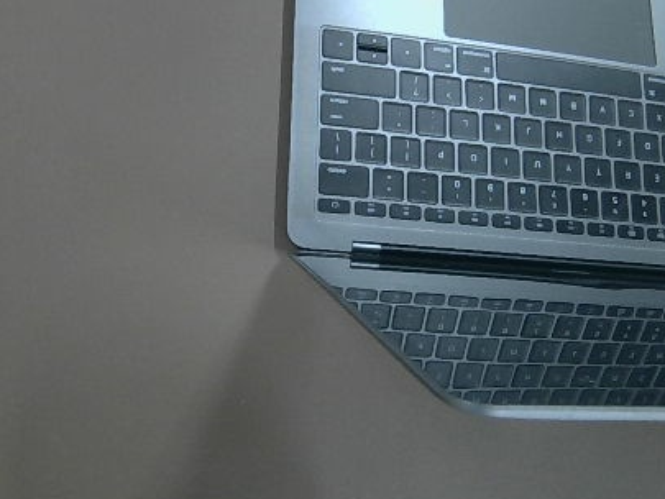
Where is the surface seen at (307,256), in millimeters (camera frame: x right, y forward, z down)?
(-12, 373, 3)

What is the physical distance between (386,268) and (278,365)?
0.230 ft

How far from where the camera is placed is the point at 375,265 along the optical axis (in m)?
0.385

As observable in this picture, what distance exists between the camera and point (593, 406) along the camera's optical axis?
185 millimetres

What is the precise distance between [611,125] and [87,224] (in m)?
0.293

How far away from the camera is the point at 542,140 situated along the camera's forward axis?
424 millimetres

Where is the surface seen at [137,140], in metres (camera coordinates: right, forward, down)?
(-0.096, 0.370, -0.054)

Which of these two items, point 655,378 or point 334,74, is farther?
point 334,74

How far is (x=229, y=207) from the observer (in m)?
0.377

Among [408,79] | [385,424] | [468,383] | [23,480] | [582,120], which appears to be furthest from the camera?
[582,120]

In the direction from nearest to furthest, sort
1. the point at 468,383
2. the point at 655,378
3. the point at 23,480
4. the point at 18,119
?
the point at 468,383 → the point at 655,378 → the point at 23,480 → the point at 18,119

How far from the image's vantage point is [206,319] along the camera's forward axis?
366mm

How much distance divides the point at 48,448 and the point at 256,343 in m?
0.103

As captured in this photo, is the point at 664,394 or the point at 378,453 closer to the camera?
the point at 664,394

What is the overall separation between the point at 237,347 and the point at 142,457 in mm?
65

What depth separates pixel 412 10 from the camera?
415 mm

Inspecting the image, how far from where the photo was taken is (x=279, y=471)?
0.364m

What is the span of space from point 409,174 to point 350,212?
39 mm

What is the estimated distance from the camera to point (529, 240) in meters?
0.411

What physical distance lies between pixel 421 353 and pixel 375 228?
0.175 metres

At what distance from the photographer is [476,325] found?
264 mm

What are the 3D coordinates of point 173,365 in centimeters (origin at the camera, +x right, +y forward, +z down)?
(-7.4, 35.8, 5.4)
